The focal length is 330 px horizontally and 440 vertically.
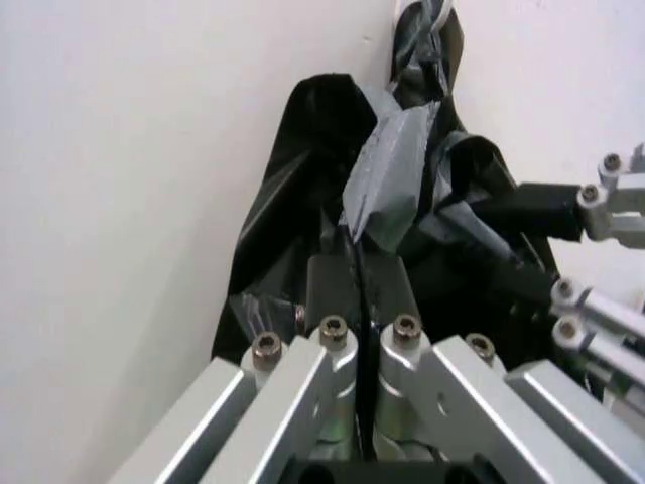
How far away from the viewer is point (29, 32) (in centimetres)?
19.8

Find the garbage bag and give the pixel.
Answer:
(302, 183)

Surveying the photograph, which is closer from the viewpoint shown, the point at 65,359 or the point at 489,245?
the point at 489,245

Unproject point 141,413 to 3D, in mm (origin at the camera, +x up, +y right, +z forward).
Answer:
(-108, -153, 274)

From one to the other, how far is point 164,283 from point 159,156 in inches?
2.94

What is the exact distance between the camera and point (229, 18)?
9.26 inches

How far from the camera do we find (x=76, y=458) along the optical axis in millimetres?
262

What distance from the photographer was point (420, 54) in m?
0.257

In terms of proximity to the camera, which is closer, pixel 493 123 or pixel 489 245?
pixel 489 245

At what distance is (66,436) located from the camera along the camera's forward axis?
0.839ft

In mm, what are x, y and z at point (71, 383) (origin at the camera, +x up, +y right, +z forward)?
(-81, -194, 249)

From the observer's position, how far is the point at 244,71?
0.247 metres

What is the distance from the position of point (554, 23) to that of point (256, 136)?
0.331 m

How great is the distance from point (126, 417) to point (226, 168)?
0.581 ft

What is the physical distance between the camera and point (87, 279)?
0.238 m

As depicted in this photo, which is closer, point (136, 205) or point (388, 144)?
point (388, 144)

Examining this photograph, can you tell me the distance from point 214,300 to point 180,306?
2.6cm

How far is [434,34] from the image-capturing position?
0.257 metres
